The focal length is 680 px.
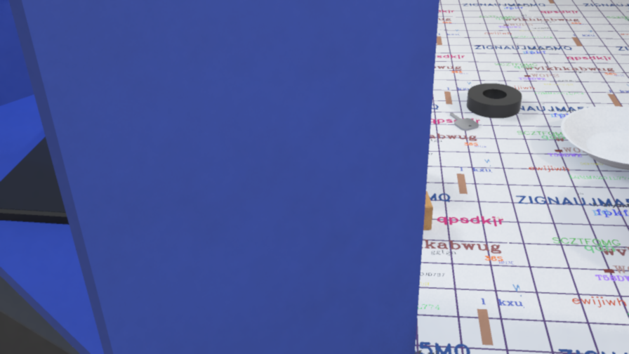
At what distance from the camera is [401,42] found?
1.126 ft

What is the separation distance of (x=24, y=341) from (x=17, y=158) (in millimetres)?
136

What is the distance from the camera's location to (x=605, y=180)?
2.485ft

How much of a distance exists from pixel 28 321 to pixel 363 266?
24.8cm

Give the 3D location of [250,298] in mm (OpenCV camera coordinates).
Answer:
(-31, 59, 327)

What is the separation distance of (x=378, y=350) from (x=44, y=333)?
0.23 metres

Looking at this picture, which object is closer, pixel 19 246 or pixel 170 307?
pixel 170 307

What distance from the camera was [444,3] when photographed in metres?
1.31

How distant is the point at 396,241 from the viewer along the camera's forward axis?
1.354ft

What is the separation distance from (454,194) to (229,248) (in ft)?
1.58

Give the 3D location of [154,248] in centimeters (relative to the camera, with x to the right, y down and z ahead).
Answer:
(-6.4, 2.9, 27.0)

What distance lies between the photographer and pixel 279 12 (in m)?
0.27

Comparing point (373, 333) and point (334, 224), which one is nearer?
point (334, 224)

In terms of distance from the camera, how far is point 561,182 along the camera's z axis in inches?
29.82

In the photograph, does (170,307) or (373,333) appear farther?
(373,333)

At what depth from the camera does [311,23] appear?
290mm

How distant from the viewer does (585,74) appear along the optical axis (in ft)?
3.30
